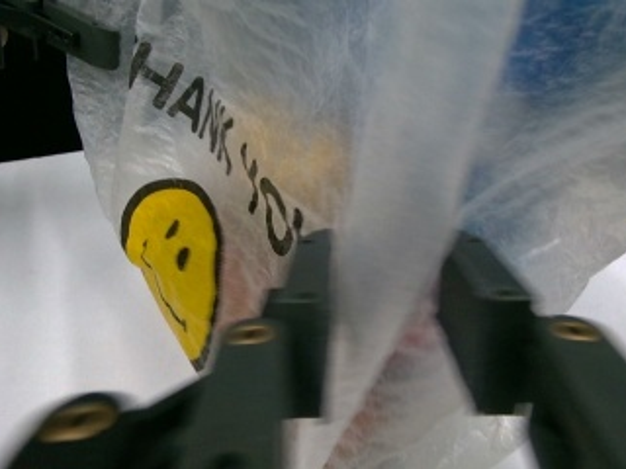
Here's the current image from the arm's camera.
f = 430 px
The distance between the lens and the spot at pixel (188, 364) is 10.1 inches.
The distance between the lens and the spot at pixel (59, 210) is 14.1 inches.
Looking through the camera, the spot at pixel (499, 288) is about 2.9 inches away.
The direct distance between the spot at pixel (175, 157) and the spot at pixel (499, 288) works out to 7.6 inches.
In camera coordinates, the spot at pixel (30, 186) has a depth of 15.0 inches.
